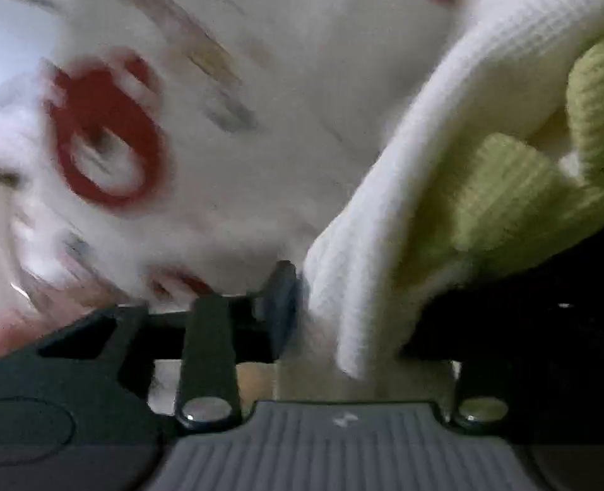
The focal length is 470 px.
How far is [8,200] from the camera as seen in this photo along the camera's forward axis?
0.996 m

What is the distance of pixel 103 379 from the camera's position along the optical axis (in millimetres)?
71

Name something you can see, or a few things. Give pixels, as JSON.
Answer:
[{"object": "garment", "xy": [514, 76]}]

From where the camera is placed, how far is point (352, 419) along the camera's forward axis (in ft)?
0.214

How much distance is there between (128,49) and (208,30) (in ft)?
0.359

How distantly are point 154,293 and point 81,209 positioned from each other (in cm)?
16.6

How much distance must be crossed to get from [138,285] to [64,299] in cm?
13.8

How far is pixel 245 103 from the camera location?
18.91 inches

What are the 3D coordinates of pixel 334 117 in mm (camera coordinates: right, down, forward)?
(33, -132, 477)

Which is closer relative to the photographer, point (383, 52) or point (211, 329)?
point (211, 329)

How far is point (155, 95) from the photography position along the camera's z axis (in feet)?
1.634

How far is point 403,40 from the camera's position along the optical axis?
42.3cm

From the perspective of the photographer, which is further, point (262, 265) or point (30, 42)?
point (30, 42)

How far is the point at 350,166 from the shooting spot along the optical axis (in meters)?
0.509

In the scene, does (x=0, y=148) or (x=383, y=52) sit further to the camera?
(x=0, y=148)

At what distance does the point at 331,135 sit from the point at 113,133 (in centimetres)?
27.2

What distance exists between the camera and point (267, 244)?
535 millimetres

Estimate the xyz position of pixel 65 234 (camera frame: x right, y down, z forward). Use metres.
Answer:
(-0.349, -0.005, 0.640)
